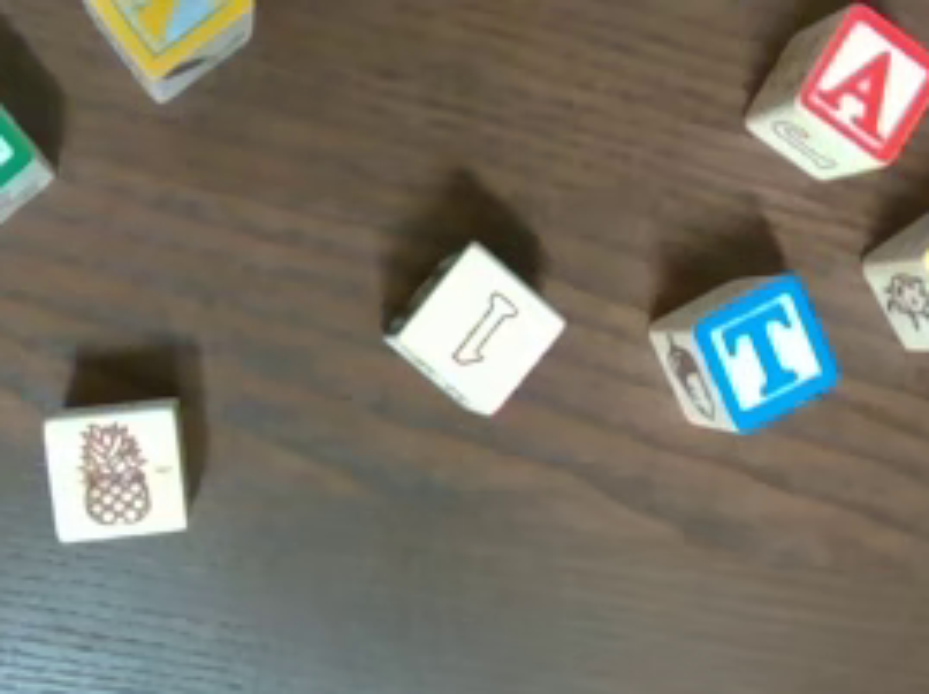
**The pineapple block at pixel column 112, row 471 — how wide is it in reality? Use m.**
Approx. 0.033 metres

